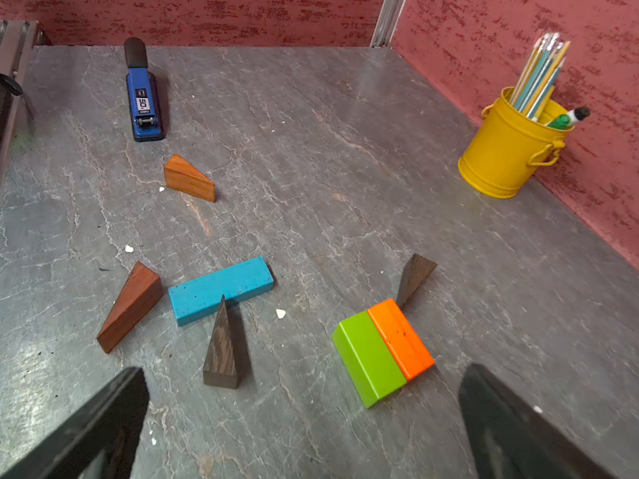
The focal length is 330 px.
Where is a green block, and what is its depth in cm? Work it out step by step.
Pixel: (373, 368)
Edge pixels: (347, 369), (386, 346)
Size in the image = √((386 - 347)² + (369 - 346)²) = 45 px
Actual size ≈ 3.7 cm
Depth = focal length × actual size / size in the image = 330 × 3.7 / 45 = 27.1 cm
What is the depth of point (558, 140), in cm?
40.7
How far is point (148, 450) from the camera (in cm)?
22.4
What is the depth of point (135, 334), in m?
0.27
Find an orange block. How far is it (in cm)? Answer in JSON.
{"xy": [405, 346], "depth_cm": 27.4}
